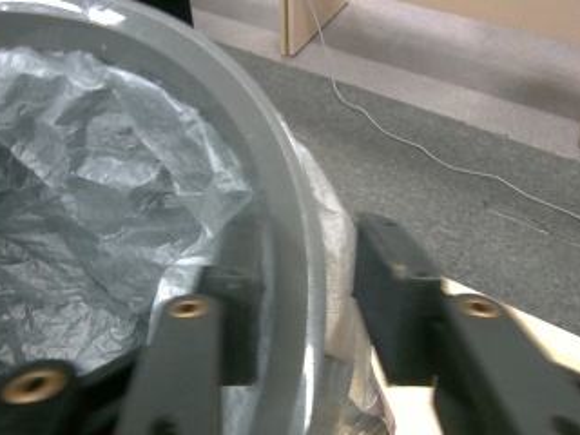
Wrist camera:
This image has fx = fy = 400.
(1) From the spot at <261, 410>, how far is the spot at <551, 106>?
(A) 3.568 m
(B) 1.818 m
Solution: B
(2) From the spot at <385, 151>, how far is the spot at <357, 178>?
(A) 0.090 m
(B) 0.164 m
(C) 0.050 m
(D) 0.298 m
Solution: B
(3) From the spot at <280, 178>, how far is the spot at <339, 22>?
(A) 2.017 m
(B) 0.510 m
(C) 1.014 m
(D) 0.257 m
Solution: A
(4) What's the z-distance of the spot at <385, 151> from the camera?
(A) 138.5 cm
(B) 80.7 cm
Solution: A
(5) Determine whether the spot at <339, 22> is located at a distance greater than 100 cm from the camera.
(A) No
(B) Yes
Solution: B
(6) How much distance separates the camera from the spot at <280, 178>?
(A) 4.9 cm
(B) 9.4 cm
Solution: B
